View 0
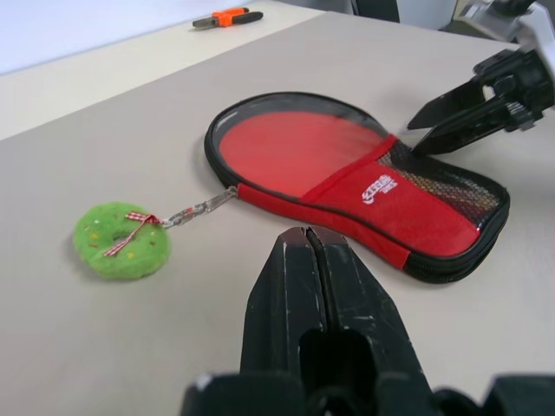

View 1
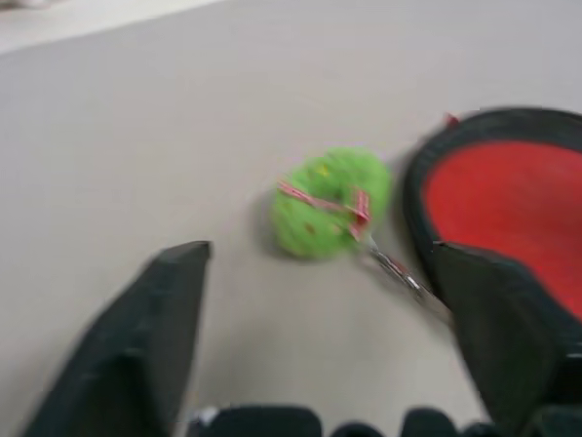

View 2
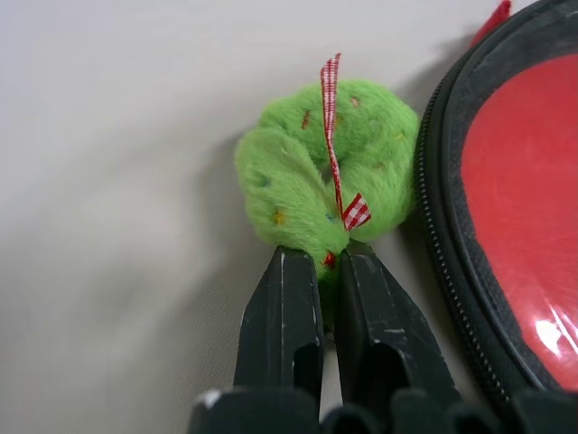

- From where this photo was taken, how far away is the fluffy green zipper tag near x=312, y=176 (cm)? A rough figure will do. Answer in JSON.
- {"value_cm": 9}
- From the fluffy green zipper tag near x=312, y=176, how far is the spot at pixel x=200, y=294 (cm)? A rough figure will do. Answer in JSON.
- {"value_cm": 5}
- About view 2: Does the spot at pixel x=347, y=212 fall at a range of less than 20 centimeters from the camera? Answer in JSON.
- {"value": true}
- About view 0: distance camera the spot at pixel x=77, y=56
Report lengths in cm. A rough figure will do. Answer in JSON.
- {"value_cm": 57}
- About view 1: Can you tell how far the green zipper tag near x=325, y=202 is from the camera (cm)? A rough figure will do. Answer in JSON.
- {"value_cm": 19}
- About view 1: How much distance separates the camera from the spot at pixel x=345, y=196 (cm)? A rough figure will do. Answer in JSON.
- {"value_cm": 19}
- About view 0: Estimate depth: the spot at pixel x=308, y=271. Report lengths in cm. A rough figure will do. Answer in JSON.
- {"value_cm": 7}
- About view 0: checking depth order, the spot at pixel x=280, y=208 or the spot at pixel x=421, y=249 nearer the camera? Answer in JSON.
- {"value": "spot at pixel x=421, y=249"}
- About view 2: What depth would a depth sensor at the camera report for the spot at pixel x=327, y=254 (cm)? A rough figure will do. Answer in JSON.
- {"value_cm": 8}
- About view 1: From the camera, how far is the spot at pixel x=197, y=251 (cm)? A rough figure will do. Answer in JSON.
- {"value_cm": 9}
